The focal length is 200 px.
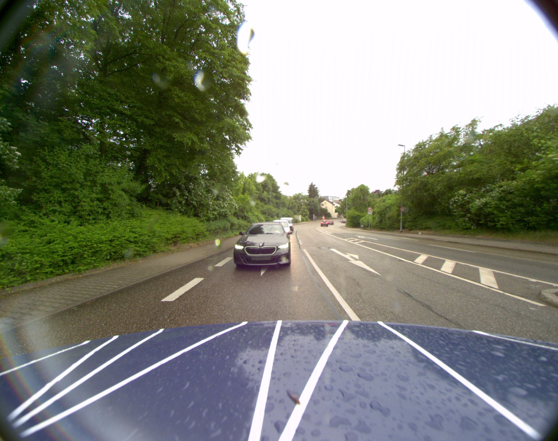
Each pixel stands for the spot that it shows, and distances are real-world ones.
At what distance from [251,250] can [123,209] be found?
5.05 m

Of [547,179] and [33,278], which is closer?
[33,278]

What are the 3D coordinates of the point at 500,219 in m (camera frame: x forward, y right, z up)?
(12.60, 14.19, 0.23)

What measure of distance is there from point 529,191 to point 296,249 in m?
13.4

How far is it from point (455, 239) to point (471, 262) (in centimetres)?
998

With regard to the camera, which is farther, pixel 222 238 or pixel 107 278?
pixel 222 238

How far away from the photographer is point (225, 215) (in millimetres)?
15280

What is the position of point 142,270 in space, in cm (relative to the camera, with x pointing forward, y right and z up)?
(632, -443, -155)

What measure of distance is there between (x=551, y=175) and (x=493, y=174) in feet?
12.9

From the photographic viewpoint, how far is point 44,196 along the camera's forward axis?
553cm

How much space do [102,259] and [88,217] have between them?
5.15 feet

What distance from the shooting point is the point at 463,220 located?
15387 mm

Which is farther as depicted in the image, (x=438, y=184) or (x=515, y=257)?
(x=438, y=184)

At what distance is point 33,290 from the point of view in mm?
4444

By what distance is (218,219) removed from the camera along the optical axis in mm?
14533

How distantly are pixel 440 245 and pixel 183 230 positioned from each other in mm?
15846

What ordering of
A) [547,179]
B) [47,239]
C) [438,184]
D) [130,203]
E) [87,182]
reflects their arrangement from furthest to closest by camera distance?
[438,184], [547,179], [130,203], [87,182], [47,239]

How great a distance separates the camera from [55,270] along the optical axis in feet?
16.0

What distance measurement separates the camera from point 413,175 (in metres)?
18.8

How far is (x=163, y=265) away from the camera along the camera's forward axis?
23.0 feet

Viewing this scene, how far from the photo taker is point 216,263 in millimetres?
7842

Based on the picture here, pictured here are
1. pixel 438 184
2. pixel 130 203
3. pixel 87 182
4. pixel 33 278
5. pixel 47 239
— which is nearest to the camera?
pixel 33 278

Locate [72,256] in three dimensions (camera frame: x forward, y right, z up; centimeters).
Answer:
(507, -538, -88)
